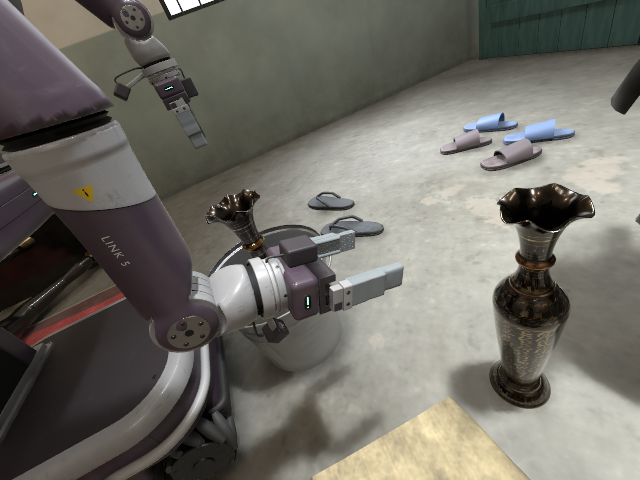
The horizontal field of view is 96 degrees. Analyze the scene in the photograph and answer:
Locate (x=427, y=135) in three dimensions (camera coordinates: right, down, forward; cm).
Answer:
(57.7, -56.1, 155.5)

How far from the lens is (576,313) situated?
588 millimetres

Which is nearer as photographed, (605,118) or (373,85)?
(605,118)

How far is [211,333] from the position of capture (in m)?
0.29

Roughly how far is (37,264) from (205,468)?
1.57 meters

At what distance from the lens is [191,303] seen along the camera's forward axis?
265mm

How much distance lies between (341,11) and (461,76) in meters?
1.03

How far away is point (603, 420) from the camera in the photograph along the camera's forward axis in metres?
0.45

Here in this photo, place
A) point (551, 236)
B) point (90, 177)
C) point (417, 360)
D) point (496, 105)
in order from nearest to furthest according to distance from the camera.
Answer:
point (90, 177) < point (551, 236) < point (417, 360) < point (496, 105)

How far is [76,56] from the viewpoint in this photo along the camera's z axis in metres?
1.69

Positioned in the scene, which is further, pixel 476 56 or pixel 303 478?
pixel 476 56

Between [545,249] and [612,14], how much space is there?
230.7 cm

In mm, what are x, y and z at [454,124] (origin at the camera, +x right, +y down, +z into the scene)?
(723, -621, 1556)

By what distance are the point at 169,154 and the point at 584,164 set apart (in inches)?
89.85

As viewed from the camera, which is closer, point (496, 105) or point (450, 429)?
point (450, 429)

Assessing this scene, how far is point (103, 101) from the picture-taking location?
19.2 centimetres

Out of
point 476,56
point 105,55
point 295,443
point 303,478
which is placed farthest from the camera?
point 476,56

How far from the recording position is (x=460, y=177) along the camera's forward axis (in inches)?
44.29

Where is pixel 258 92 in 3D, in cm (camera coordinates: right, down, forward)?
(-44.8, -107.5, 211.0)

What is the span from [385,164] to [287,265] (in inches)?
48.80

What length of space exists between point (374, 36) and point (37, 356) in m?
2.63

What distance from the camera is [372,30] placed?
220.2 centimetres

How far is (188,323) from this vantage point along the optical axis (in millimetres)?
266
